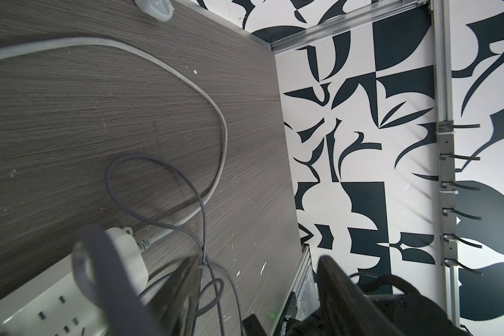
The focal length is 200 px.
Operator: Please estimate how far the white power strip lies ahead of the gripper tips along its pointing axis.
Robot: 2 centimetres.
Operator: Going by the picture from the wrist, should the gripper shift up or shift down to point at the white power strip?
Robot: Down.
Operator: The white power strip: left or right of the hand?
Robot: Left.
